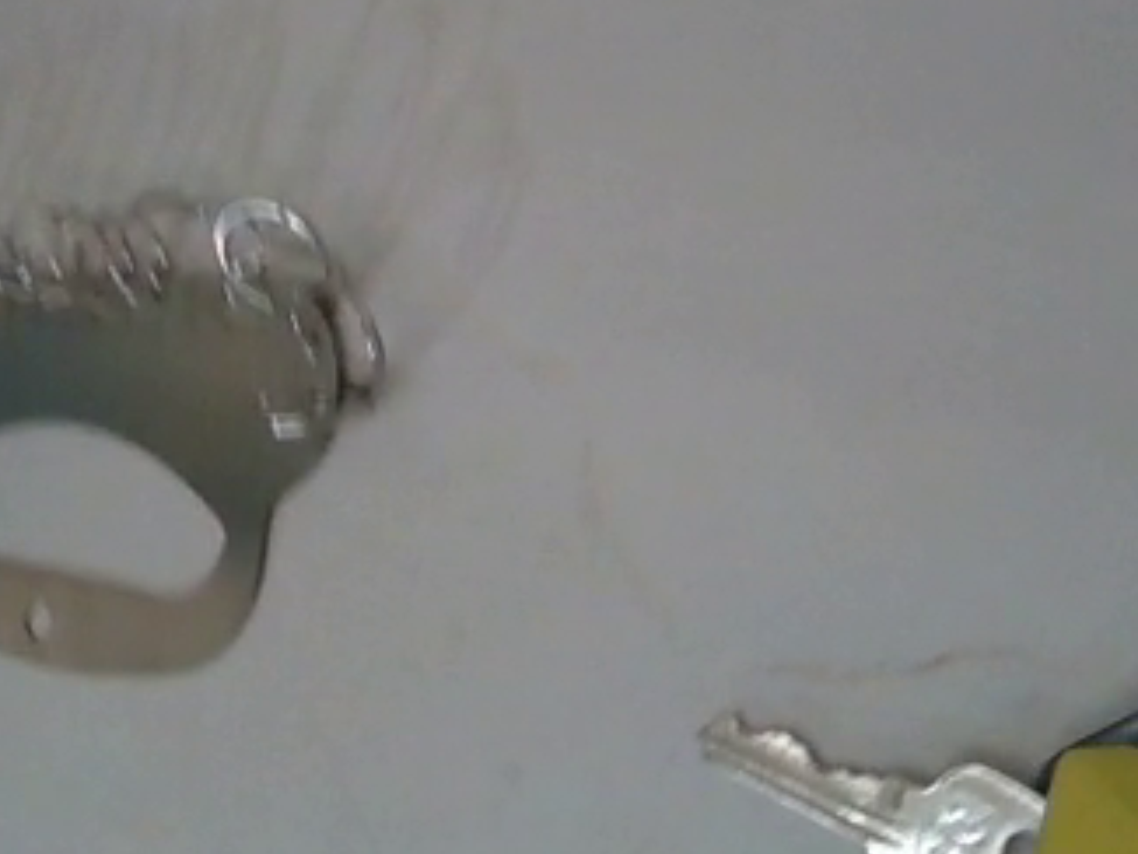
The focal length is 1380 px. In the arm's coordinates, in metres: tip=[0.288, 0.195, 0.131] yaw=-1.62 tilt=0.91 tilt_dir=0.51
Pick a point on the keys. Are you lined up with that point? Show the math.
Keys: at (929, 834)
Going straight down, the gripper lands at: (955, 752)
Error right in the image ≈ -0.005 m
Error up in the image ≈ -0.010 m
Image right, in the arm's axes = (cos(yaw), sin(yaw)) = (cos(-1.62), sin(-1.62)) = (-0.049, -0.999)
Image up, in the arm's axes = (-sin(yaw), cos(yaw)) = (0.999, -0.049)
Move = error right × image right + error up × image up = -0.005 × (-0.049, -0.999) + (-0.010) × (0.999, -0.049) = (-0.010, 0.005) m
Target = tip + move = (0.288, 0.195) + (-0.010, 0.005) = (0.278, 0.200) m
Length of the move = √((-0.010)² + 0.005²) = 0.011 m
Lined up (within 0.02 m)? 0.011 < 0.02, so yes
